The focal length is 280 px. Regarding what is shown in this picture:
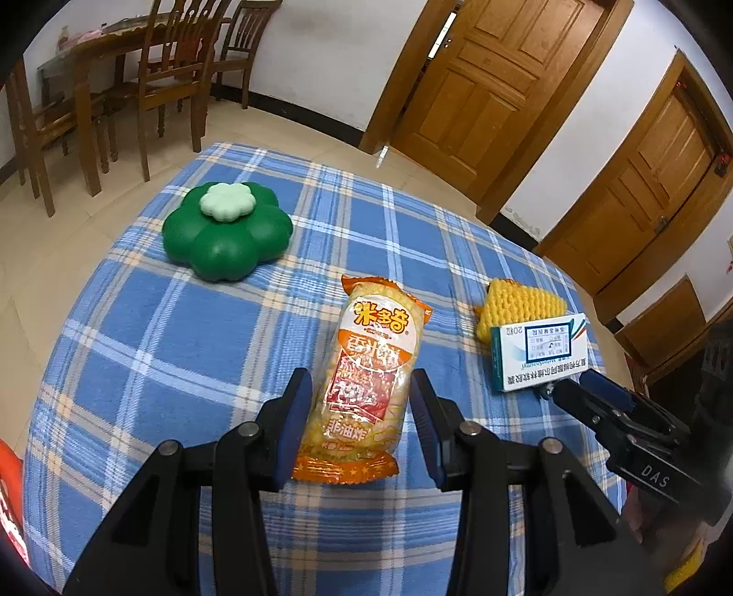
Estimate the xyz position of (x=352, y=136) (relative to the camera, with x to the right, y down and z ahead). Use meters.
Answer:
(-0.066, -1.089, 1.618)

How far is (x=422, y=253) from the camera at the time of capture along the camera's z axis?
0.852 feet

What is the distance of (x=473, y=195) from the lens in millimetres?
1769

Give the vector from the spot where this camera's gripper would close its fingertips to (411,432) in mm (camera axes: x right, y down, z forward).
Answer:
(30, 43, 25)

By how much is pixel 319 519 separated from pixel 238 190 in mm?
207

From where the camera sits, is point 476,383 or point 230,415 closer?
point 230,415

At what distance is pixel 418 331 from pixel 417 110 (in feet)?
6.639

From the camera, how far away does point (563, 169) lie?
1.189 metres

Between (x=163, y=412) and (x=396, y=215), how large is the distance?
0.266 m

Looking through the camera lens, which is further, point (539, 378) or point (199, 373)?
point (539, 378)

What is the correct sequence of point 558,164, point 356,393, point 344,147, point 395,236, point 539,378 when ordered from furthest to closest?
1. point 344,147
2. point 558,164
3. point 395,236
4. point 539,378
5. point 356,393

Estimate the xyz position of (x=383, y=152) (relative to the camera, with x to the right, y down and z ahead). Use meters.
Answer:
(0.144, -1.049, 1.760)

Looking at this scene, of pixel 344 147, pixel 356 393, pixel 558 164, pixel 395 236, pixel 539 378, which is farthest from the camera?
pixel 344 147

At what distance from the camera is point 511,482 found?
63 mm

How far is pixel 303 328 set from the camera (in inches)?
6.80

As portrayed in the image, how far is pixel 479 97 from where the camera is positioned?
133.7 cm

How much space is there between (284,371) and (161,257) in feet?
0.398

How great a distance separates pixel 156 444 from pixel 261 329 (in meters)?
0.093

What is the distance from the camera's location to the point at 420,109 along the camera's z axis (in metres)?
1.586

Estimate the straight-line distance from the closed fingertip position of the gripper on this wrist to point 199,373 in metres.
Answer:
0.090

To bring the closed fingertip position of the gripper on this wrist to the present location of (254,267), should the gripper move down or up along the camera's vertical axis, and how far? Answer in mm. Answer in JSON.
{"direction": "up", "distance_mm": 58}

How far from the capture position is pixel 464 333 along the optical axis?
0.717 feet

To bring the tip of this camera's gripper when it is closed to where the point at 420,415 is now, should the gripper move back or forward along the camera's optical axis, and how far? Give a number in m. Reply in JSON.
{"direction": "back", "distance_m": 0.033}

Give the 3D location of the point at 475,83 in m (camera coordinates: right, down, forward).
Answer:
(0.721, -1.406, 1.284)

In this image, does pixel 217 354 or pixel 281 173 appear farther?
pixel 281 173

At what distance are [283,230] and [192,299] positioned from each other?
78 millimetres

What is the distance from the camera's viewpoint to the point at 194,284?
0.161 m
